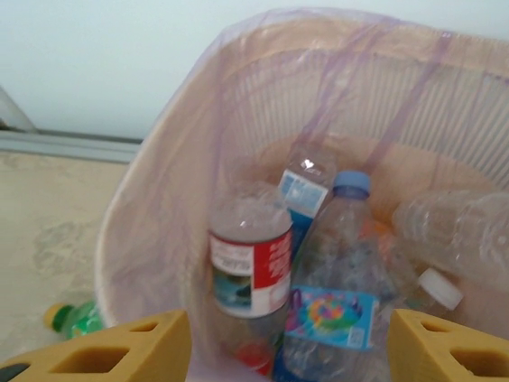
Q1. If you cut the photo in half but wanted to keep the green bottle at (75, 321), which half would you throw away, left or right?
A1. right

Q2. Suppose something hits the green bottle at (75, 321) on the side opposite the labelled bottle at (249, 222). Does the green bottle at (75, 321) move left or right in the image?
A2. right

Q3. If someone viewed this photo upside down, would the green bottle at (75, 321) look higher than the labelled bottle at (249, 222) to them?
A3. yes

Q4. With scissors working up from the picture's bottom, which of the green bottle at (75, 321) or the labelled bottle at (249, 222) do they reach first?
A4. the green bottle

